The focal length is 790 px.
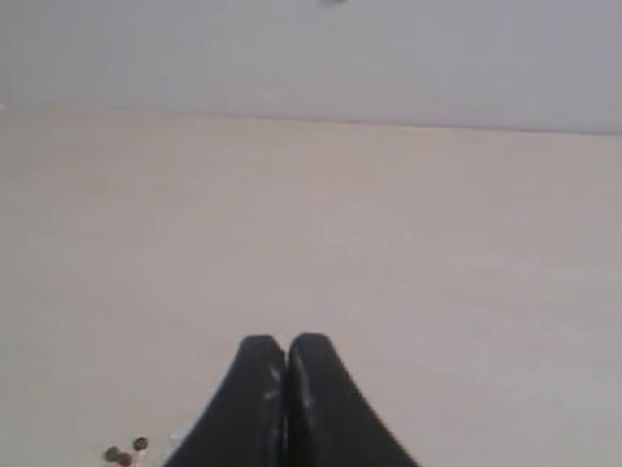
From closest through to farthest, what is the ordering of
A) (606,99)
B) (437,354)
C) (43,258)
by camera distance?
(437,354)
(606,99)
(43,258)

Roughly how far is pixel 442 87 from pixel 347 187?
115 millimetres

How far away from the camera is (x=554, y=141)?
2.002ft

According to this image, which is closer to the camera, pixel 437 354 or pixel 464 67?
pixel 437 354

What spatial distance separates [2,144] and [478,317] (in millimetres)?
611

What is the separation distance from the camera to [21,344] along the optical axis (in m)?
0.562

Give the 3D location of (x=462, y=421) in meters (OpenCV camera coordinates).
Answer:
(0.078, 0.096, 0.419)

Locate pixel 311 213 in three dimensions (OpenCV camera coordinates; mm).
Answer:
(0, -16, 611)

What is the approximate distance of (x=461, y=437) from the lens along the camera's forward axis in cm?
41.1

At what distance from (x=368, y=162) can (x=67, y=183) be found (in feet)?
0.985

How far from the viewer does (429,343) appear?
47.0 cm

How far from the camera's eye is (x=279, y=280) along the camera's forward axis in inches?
21.71

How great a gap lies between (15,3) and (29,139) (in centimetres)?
14.9

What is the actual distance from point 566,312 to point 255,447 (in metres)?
0.408

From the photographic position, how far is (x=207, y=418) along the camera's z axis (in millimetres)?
91

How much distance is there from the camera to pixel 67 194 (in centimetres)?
73.2

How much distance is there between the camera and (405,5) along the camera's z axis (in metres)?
0.612

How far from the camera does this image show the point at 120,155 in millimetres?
776

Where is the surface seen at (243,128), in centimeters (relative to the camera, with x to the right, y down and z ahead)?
(-6.5, -10.2, 76.0)

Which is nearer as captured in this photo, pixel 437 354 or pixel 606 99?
pixel 437 354

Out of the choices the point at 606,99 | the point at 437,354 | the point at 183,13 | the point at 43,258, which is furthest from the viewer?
the point at 183,13

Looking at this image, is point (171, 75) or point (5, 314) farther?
point (171, 75)

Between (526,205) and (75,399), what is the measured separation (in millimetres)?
326
